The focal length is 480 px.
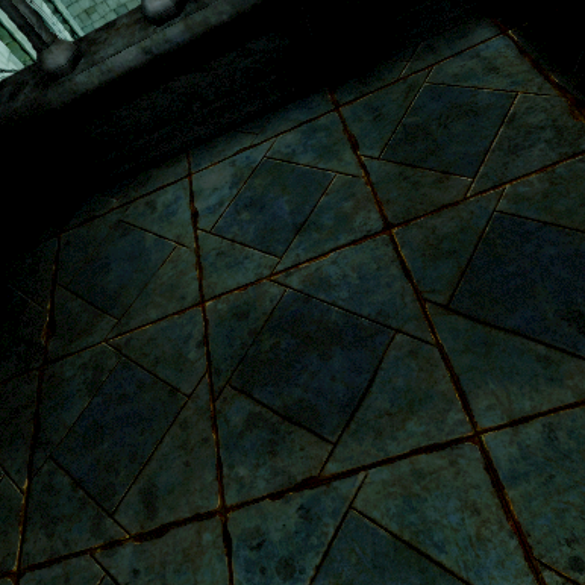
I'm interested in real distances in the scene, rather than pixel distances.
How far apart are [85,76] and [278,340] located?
2.58 metres

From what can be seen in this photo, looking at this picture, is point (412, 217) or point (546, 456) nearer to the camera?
point (546, 456)

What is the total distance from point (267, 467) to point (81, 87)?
10.4ft

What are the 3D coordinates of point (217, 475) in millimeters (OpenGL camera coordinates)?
(-423, -1018, -2730)

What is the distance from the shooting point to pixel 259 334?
10.2 ft

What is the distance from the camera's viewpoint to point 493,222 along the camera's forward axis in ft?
9.53

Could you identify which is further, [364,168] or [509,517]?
[364,168]

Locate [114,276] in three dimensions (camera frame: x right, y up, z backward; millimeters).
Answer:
(-1435, 132, -3871)

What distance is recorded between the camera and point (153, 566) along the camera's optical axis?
2.60 meters

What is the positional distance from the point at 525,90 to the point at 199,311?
2711 mm

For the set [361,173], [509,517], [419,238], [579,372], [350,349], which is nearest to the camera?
[509,517]

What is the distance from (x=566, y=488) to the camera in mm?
2138

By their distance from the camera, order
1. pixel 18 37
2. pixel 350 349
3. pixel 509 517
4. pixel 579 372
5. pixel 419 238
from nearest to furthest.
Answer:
pixel 509 517 < pixel 579 372 < pixel 350 349 < pixel 419 238 < pixel 18 37

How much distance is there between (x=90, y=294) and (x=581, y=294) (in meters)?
3.39

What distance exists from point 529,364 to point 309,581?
149 cm

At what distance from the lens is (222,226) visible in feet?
12.2

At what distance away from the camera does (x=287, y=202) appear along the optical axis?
11.8 feet

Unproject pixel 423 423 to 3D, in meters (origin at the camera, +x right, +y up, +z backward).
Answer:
(0.66, -0.66, -2.48)

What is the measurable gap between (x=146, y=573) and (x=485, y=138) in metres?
3.32

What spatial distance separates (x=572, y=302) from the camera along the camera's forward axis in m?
2.51

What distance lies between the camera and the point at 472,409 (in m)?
2.43

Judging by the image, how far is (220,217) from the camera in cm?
377

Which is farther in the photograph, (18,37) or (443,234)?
(18,37)
